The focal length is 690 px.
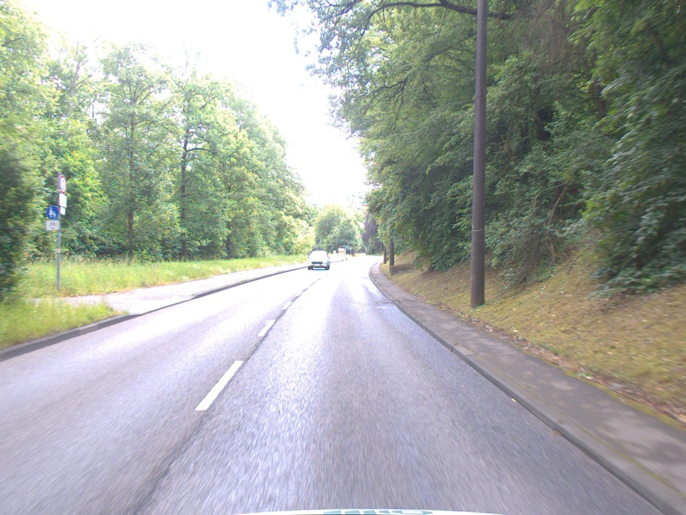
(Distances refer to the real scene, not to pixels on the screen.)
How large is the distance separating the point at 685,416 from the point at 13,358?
28.2 feet

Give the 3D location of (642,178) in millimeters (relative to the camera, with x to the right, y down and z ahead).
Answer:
(4816, -1206, 11158)

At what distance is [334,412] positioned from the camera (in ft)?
21.9

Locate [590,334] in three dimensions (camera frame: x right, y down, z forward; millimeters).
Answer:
(3653, 1087, 10228)

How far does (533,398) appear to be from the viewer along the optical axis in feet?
23.5

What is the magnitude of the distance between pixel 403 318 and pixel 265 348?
239 inches

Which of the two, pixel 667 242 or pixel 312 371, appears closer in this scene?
pixel 312 371

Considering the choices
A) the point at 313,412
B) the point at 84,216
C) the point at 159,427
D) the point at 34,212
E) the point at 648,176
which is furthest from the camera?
the point at 84,216

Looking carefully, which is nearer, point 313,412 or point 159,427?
point 159,427

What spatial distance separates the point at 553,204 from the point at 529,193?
2961mm

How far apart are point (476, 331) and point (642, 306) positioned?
3.46 m

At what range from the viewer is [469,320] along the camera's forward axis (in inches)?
582

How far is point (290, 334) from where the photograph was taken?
43.2 ft

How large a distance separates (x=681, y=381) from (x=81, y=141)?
46.9 m

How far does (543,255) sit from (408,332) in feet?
17.9

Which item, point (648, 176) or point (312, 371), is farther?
point (648, 176)

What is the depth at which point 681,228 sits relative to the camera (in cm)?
1033

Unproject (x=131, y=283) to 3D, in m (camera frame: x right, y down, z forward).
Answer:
(-8.64, 1.02, 28.29)

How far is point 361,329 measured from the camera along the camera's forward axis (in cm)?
1416

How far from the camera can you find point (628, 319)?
10.1 m

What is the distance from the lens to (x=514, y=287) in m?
17.2

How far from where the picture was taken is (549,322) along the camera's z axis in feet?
39.5

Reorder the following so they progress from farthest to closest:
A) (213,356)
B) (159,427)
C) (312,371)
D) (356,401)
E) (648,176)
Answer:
(648,176) → (213,356) → (312,371) → (356,401) → (159,427)
